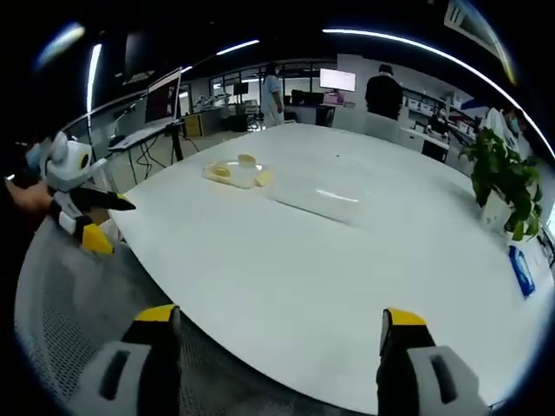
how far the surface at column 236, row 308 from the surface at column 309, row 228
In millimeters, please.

Around 166 mm.

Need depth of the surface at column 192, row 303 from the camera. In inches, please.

7.3 in or so.

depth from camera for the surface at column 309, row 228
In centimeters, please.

28.8 cm from the camera.

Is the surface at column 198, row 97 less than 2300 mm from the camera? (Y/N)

N

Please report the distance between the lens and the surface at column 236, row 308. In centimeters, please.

Somewhere near 18.5 cm.

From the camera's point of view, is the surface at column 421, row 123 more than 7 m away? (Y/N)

N

